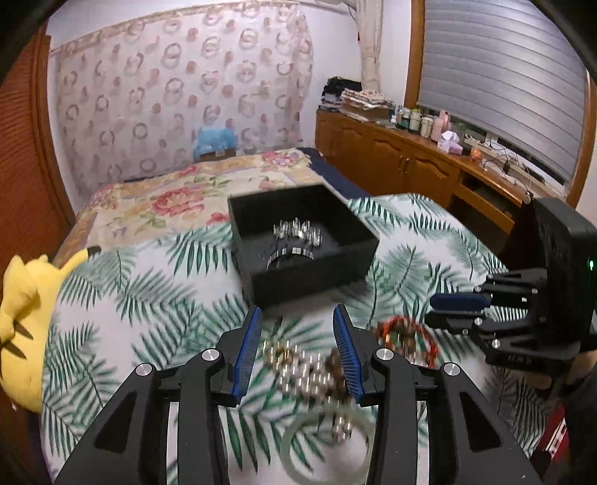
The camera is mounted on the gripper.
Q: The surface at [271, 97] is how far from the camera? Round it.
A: 166 cm
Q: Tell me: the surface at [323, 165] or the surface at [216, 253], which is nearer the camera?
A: the surface at [216, 253]
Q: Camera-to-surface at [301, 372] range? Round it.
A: 16 cm
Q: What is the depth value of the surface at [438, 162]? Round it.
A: 105 cm
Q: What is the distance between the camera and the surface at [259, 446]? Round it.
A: 12 cm
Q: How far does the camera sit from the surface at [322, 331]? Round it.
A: 20 cm
